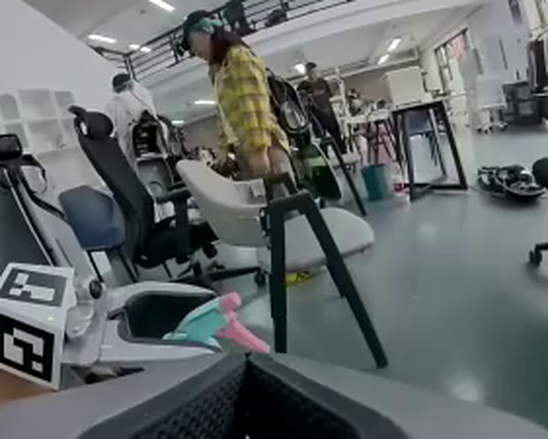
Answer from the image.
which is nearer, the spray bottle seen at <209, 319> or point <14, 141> the spray bottle seen at <209, 319>
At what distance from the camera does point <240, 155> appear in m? 1.31 meters
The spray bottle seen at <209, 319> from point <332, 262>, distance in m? 0.60 meters
